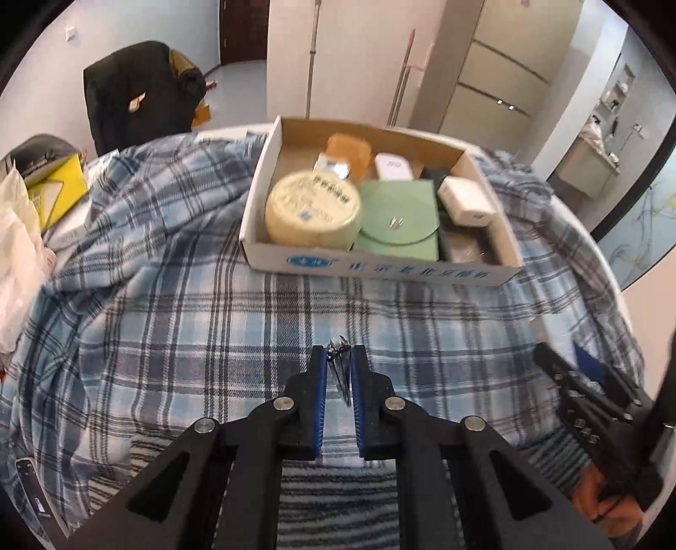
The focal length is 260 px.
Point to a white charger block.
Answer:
(464, 201)

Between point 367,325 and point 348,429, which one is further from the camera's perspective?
point 367,325

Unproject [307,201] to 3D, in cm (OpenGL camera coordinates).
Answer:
(-2.1, 6.0, -17.6)

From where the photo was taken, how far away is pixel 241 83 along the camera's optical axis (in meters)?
2.13

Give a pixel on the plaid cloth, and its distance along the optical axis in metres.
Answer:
[169, 317], 0.173 metres

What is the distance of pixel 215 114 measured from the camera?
1695mm

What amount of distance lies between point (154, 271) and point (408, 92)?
1710 mm

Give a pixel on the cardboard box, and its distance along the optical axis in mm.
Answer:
(380, 266), 188 mm

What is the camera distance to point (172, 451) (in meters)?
0.05

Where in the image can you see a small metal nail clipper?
(340, 359)

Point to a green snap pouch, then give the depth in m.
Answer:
[397,220], 0.214 m

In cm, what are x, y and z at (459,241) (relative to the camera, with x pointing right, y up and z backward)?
(12.2, 4.4, -23.8)

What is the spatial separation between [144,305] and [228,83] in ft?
10.65

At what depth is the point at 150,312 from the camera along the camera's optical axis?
0.17m

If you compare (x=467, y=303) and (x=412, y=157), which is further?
(x=412, y=157)

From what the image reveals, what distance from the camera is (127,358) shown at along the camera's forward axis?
15.0 cm

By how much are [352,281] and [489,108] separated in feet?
4.38

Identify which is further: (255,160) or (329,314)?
(255,160)

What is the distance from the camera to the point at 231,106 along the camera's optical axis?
1.79 meters

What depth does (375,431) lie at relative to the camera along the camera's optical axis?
69 mm

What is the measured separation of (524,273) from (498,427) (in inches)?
6.74

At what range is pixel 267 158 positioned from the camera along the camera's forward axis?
0.707 ft

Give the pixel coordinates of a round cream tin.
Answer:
(312, 207)
